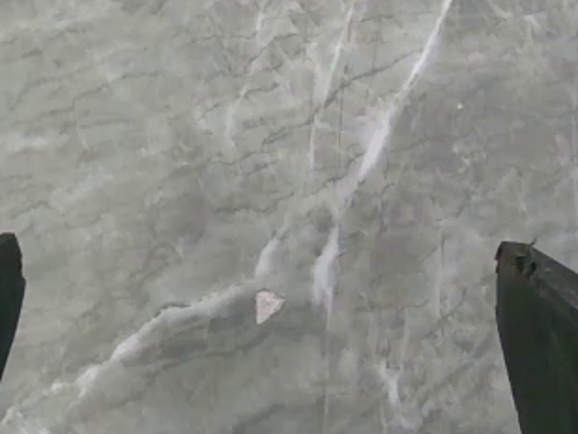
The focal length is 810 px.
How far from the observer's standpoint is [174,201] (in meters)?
0.223

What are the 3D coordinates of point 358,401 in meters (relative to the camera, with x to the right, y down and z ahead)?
(0.017, 0.045, 0.204)

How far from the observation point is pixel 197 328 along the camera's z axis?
0.687ft

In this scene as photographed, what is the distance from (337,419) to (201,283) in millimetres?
49

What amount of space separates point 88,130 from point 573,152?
0.139m

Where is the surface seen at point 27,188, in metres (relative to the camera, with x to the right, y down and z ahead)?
(-0.072, -0.008, 0.222)

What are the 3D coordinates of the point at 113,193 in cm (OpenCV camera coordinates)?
(-4.8, -0.7, 22.3)

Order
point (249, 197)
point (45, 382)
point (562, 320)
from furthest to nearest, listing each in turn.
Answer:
point (249, 197) > point (45, 382) > point (562, 320)

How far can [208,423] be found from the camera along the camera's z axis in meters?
0.201

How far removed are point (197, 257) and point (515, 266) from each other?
99mm

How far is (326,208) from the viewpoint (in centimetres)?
22.4

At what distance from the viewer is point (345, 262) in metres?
0.218

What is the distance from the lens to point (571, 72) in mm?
244

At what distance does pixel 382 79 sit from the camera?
241 millimetres

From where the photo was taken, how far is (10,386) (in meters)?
0.202

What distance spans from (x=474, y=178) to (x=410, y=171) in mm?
18

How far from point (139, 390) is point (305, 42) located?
0.113 metres

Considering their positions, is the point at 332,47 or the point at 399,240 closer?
the point at 399,240

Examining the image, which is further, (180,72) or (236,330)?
(180,72)

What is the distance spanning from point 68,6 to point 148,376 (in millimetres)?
117

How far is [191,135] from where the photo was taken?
0.756 feet

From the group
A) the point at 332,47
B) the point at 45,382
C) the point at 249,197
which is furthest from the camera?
the point at 332,47

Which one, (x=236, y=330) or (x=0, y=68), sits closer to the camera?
(x=236, y=330)
